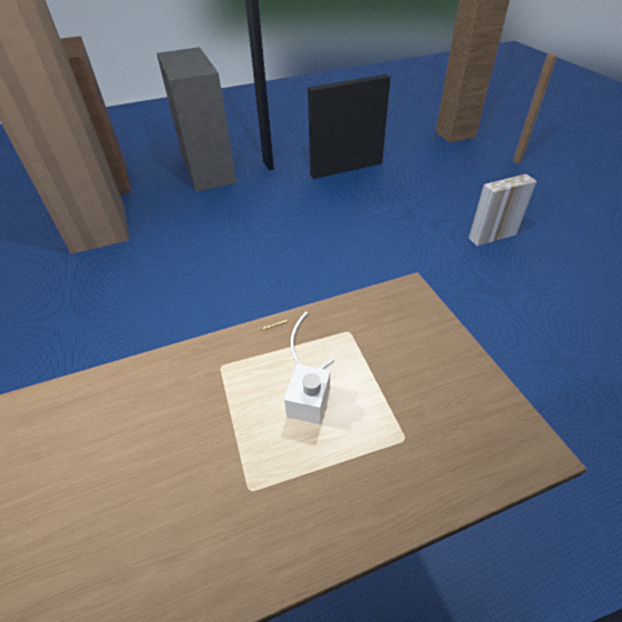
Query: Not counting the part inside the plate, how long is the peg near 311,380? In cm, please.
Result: 2.7 cm
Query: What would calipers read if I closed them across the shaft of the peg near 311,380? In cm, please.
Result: 3.5 cm
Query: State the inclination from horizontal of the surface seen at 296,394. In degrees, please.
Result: 1°
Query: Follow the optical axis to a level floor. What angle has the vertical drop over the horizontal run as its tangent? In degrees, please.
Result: 46°
